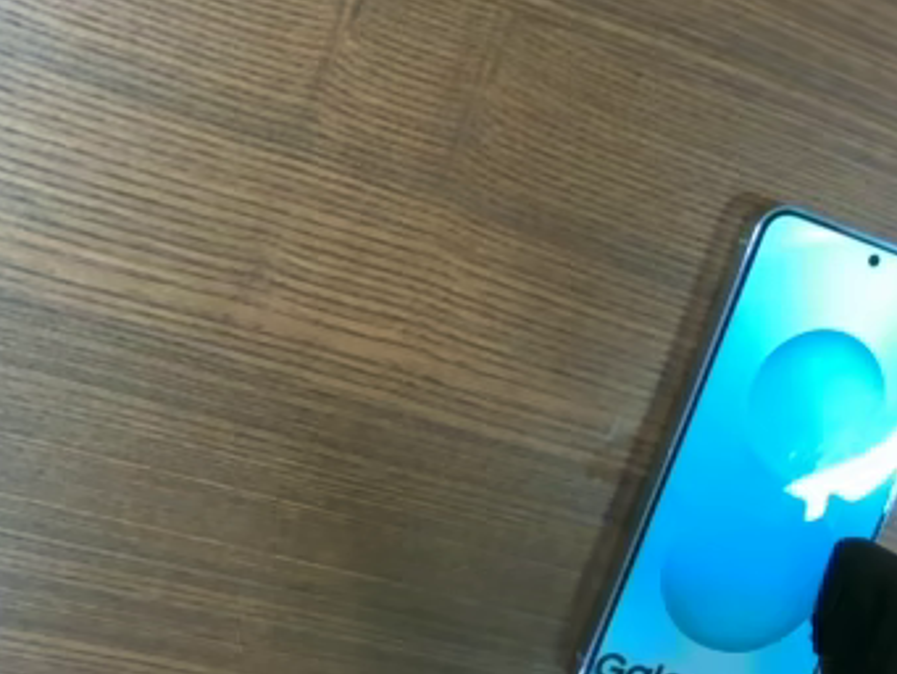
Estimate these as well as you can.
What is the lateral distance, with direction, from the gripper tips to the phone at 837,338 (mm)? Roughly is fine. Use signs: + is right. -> +119
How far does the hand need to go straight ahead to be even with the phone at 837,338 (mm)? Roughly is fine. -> 132
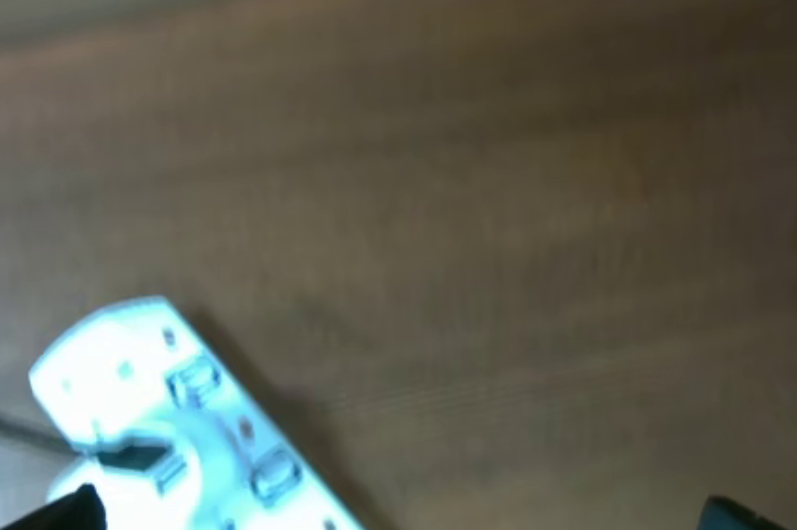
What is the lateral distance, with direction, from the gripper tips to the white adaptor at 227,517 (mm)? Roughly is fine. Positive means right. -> -70
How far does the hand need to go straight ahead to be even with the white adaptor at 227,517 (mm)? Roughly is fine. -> 115
